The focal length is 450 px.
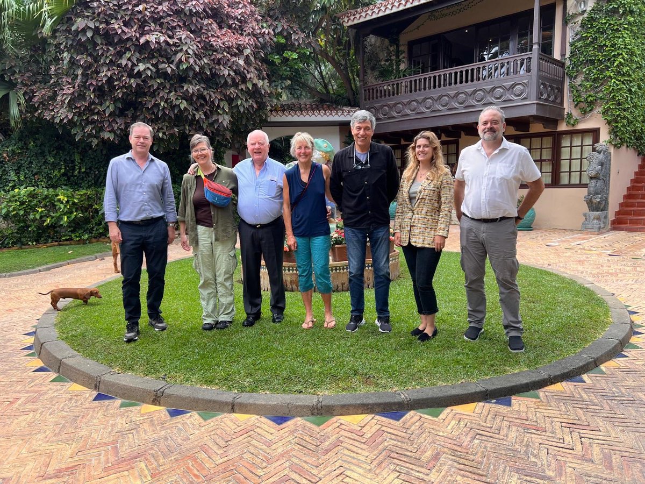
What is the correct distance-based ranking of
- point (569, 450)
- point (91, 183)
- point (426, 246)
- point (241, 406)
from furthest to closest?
point (91, 183) → point (426, 246) → point (241, 406) → point (569, 450)

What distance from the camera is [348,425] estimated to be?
292cm

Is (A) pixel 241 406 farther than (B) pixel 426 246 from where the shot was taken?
No

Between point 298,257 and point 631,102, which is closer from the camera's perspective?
point 298,257

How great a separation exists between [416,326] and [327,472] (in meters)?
2.37

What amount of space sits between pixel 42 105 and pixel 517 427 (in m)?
12.5

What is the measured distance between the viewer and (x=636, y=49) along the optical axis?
11.7 metres

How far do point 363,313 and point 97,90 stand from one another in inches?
366

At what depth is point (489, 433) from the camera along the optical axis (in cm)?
278

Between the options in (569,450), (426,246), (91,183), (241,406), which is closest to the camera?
(569,450)

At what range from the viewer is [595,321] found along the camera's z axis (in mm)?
4660

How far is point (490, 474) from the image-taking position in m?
2.38

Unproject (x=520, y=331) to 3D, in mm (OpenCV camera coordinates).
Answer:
(1706, 771, 3877)

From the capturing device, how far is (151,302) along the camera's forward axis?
4699 mm

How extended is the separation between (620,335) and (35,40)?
44.6 ft

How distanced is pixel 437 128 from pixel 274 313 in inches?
432

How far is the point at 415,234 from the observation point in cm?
397

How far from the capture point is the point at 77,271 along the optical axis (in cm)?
903

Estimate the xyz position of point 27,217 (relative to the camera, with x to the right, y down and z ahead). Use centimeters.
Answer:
(-746, -62, 1137)

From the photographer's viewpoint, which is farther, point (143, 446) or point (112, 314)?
point (112, 314)

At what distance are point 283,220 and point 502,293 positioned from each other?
2.19 meters

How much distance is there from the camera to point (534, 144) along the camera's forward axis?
13.7m

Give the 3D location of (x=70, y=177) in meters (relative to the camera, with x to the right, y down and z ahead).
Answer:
(-7.26, -1.85, 12.95)
